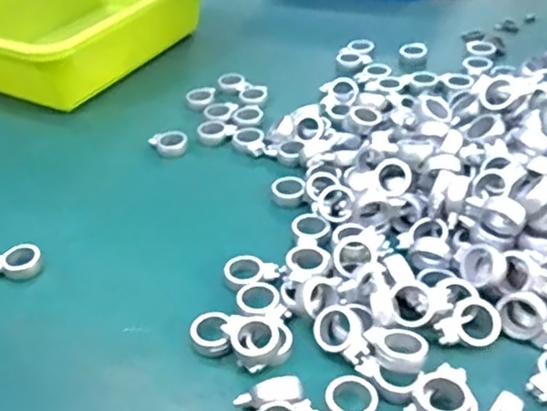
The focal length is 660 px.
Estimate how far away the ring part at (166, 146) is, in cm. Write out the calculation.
Edges: (148, 142), (188, 142)
Real size ≈ 3.3 cm
Apparent size = 188 - 148 = 40 px
Distance = focal length × real size / apparent size = 660 × 3.3 / 40 = 54.5 cm
